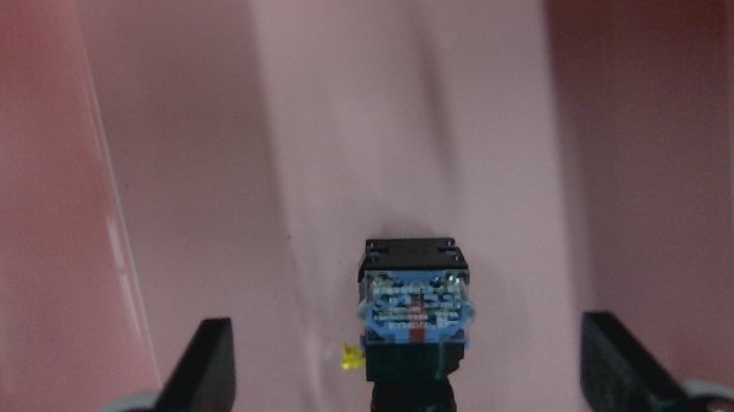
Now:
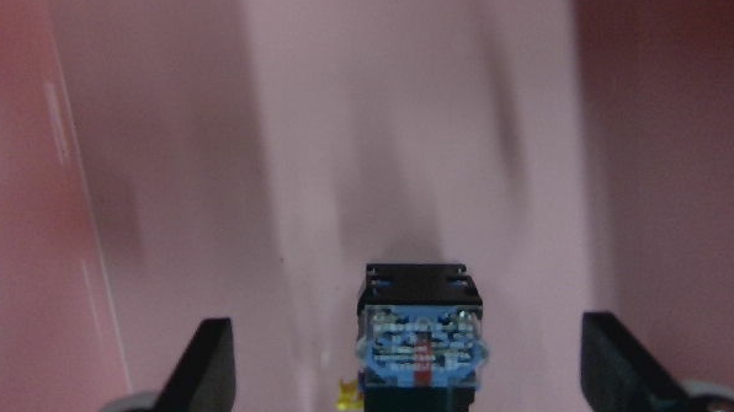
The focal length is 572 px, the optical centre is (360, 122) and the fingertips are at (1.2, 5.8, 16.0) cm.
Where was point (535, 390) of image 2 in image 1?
[520, 351]
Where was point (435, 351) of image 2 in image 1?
[427, 311]
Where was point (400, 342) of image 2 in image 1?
[396, 303]
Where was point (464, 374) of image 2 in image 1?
[454, 331]
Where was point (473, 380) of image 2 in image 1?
[462, 337]
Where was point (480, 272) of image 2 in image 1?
[468, 246]
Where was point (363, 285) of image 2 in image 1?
[363, 257]
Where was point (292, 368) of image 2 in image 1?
[300, 335]
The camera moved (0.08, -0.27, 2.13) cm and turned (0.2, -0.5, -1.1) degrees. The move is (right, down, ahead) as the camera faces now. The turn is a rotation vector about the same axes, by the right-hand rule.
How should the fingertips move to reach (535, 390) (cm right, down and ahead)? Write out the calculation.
Same point in image 1: (520, 351)
Lens distortion: small
Corrected for the turn = (520, 351) rotated by (-0.2, 0.5, 1.1) degrees = (521, 357)
Disparity in y = 357 - 390 = -33 px
Pixels from centre = 357 - 122 = 235 px
Depth = (focal length * move down - pixels from centre * move ahead) / disparity = (572 * (-0.27) - 235 * 2.13) / (-33) = (-154.44 - 500.55) / (-33) = -654.99 / (-33) = 19.8 cm
Right of the camera = (x - centre x) * depth / focal length = (535 - 360) * 19.8 / 572 = 6.1 cm
Down from the camera = (y - centre y) * depth / focal length = (390 - 122) * 19.8 / 572 = 9.3 cm
Offset = (right, down, depth) - fingertips = (6.1, 9.3, 19.8) - (1.2, 5.8, 16.0) = (4.9, 3.5, 3.8) cm
Would closing now pinch that exact spot? no
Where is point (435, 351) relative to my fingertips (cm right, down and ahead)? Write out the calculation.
Same point in image 1: (427, 311)
Lens distortion: small
Corrected for the turn = (427, 311) rotated by (-0.2, 0.5, 1.1) degrees = (428, 315)
Disparity in y = 315 - 351 = -36 px
Pixels from centre = 315 - 122 = 193 px
Depth = (focal length * move down - pixels from centre * move ahead) / disparity = (572 * (-0.27) - 193 * 2.13) / (-36) = (-154.44 - 411.09) / (-36) = -565.53 / (-36) = 15.7 cm
Right of the camera = (x - centre x) * depth / focal length = (435 - 360) * 15.7 / 572 = 2.1 cm
Down from the camera = (y - centre y) * depth / focal length = (351 - 122) * 15.7 / 572 = 6.3 cm
Offset = (right, down, depth) - fingertips = (2.1, 6.3, 15.7) - (1.2, 5.8, 16.0) = (0.9, 0.5, -0.3) cm
Would closing now pinch that exact spot? yes
